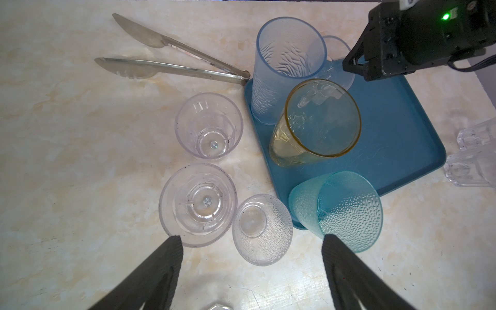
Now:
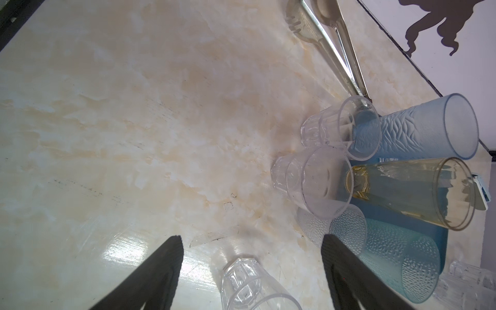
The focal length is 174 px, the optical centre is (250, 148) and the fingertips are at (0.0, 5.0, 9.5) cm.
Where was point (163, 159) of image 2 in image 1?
[70, 286]
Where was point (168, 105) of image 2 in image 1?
[49, 237]
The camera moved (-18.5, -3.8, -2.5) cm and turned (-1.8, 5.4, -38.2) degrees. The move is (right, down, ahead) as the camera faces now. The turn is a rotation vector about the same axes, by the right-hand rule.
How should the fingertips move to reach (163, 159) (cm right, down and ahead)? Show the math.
In image 1: (70, 286)
Lens distortion: small
Corrected for the turn = (70, 286) rotated by (1.8, -5.4, 38.2) degrees = (-18, 134)
Shift in x = -18 - 163 = -181 px
Pixels from centre = -18 - 250 = -268 px
Depth = (focal length * move right - pixels from centre * move ahead) / shift = (174 * (-18.5) - (-268) * (-2.5)) / (-181) = (-3219 - 670) / (-181) = -3889 / (-181) = 21.5 cm
Right of the camera = (x - centre x) * depth / focal length = (163 - 250) * 21.5 / 174 = -10.8 cm
Down from the camera = (y - centre y) * depth / focal length = (159 - 148) * 21.5 / 174 = 1.4 cm
From the fingertips = (right, down, depth) - fingertips = (-10.8, 1.4, 21.5) - (0.0, 5.0, 9.5) = (-10.8, -3.6, 12.0) cm
Would closing now pinch that exact spot? no
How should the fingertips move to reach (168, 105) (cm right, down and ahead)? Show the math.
In image 1: (49, 237)
Lens distortion: small
Corrected for the turn = (49, 237) rotated by (1.8, -5.4, 38.2) degrees = (-6, 75)
Shift in x = -6 - 168 = -174 px
Pixels from centre = -6 - 250 = -256 px
Depth = (focal length * move right - pixels from centre * move ahead) / shift = (174 * (-18.5) - (-256) * (-2.5)) / (-174) = (-3219 - 640) / (-174) = -3859 / (-174) = 22.2 cm
Right of the camera ≈ -10.5 cm
Down from the camera ≈ -5.1 cm
From the fingertips = (right, down, depth) - fingertips = (-10.5, -5.1, 22.2) - (0.0, 5.0, 9.5) = (-10.5, -10.1, 12.7) cm
Would closing now pinch that exact spot? no
